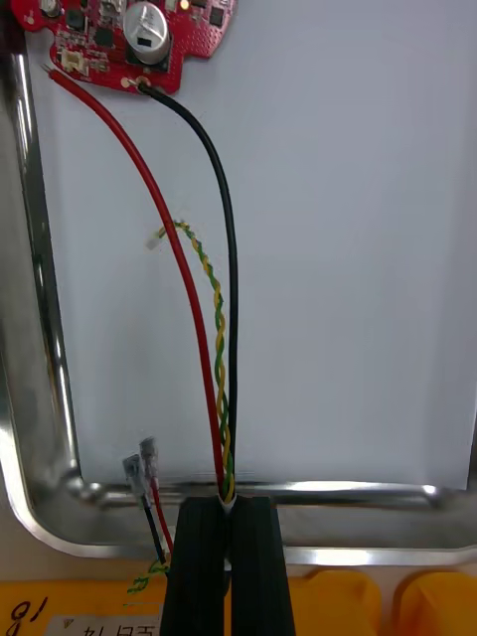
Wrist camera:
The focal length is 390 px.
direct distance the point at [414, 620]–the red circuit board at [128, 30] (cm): 33.2
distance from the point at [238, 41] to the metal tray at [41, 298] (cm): 14.3
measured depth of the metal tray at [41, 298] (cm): 18.8
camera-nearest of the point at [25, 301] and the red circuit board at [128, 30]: red circuit board at [128, 30]
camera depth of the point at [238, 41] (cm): 15.7
